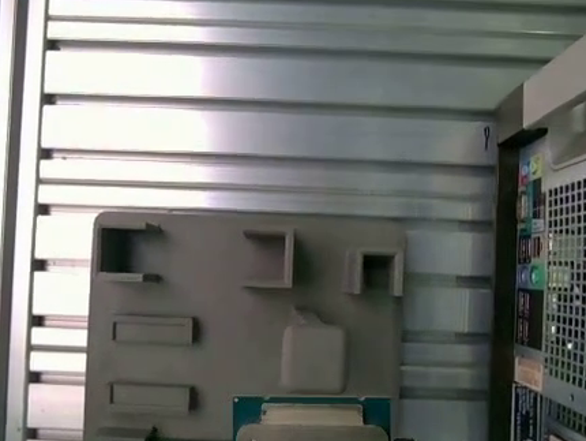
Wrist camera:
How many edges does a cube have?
Twelve edges
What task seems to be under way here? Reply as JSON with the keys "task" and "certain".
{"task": "handling computer parts at a fixture", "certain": false}
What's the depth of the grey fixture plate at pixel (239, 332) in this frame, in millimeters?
about 371 millimeters
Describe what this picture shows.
A grey plate with raised holders sits on a slatted metal surface, with a green board at the bottom edge and the port panel of a computer case on the right.
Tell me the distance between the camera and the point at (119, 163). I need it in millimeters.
about 389 millimeters
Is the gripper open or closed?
It isn't clear from this photo whether the gripper is open or closed.
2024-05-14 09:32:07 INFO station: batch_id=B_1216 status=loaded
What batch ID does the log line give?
The batch ID is B_1216.
